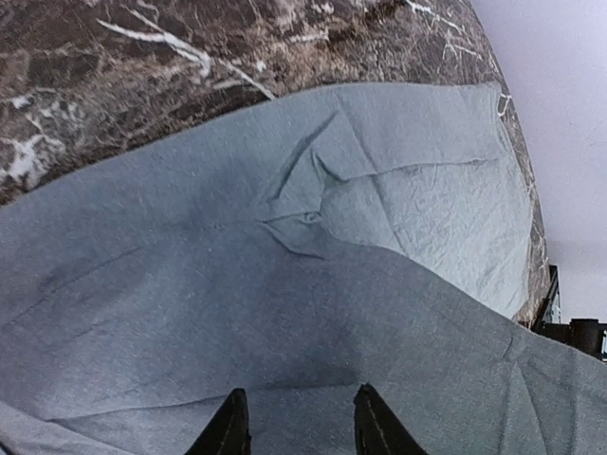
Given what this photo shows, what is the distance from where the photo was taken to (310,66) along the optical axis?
0.23 m

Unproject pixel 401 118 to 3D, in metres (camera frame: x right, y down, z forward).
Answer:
(0.097, -0.100, 0.274)

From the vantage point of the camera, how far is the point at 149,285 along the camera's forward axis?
14.5cm

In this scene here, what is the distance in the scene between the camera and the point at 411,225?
0.27m

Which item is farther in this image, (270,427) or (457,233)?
(457,233)

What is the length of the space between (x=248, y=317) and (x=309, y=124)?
0.434 ft

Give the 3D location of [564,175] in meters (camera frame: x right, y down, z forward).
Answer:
(0.554, -0.109, 0.504)

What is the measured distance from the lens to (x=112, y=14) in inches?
5.89

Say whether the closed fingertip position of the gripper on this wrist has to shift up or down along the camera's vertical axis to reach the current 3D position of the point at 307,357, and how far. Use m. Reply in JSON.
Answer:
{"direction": "down", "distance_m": 0.022}

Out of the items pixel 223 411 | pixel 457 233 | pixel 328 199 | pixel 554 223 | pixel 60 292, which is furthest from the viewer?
pixel 554 223

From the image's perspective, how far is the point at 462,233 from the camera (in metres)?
0.32

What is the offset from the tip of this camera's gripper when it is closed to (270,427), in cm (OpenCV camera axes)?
(-1.7, 6.3, 7.5)

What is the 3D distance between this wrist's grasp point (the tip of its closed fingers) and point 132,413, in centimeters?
9.1

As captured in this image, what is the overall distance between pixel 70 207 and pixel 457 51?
1.606ft

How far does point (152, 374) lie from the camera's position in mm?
134

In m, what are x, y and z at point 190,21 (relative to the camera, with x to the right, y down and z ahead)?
(-0.070, -0.138, 0.178)

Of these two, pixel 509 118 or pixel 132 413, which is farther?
pixel 509 118

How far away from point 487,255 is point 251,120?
0.33 meters

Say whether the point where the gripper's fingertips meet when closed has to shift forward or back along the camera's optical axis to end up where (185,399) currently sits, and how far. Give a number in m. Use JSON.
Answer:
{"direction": "forward", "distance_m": 0.048}

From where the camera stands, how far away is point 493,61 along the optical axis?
0.47 m

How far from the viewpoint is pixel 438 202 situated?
0.960ft

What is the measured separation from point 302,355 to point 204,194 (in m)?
0.11

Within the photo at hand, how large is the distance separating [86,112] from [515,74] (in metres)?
0.70

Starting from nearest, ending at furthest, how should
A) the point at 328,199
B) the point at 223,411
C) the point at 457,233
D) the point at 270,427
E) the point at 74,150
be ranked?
the point at 223,411, the point at 74,150, the point at 270,427, the point at 328,199, the point at 457,233

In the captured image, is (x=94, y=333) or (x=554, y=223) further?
(x=554, y=223)

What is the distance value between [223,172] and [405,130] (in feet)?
0.59

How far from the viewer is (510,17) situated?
0.46 meters
